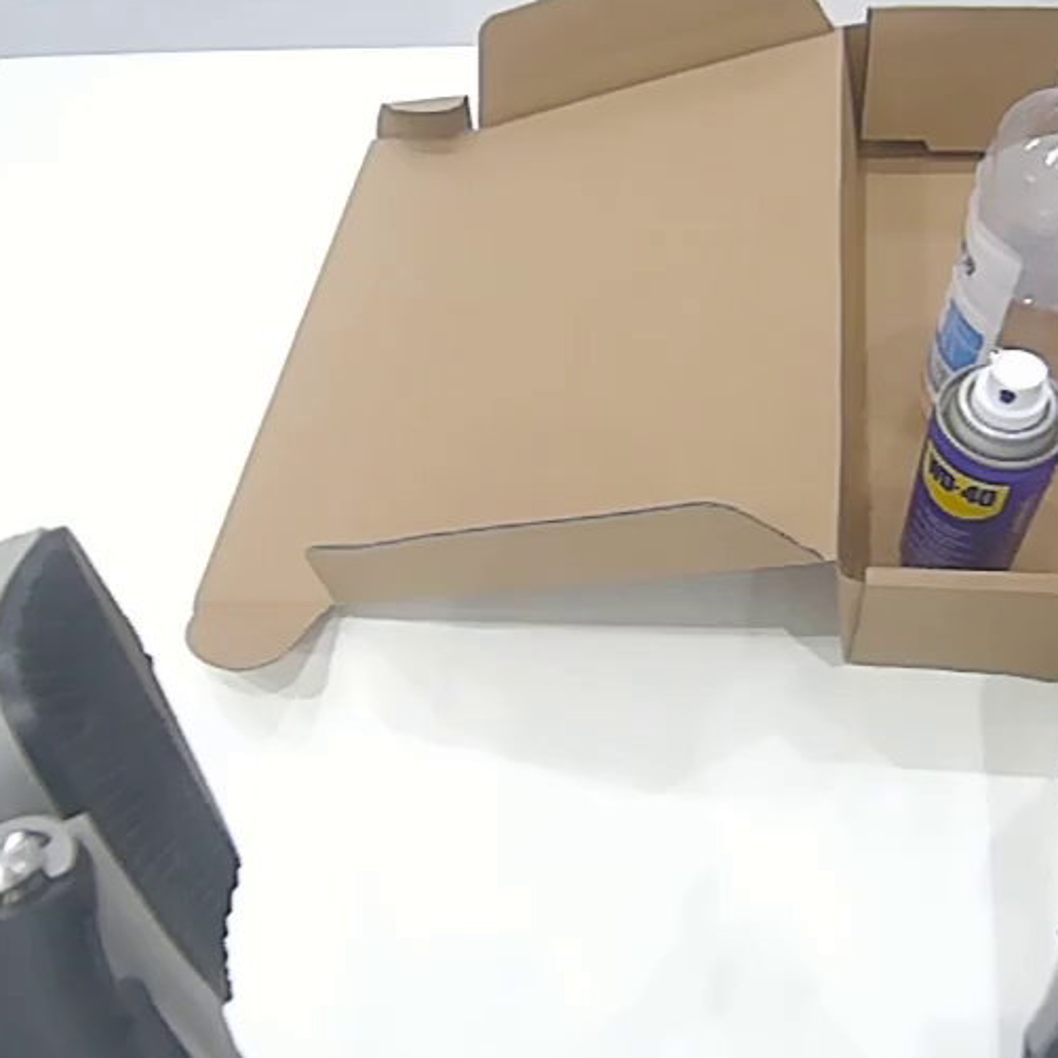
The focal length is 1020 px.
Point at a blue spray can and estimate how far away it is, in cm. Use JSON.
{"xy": [1002, 418], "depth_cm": 31.5}
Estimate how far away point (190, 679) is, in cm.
41.6
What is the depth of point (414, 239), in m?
0.525
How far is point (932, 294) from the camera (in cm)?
47.9
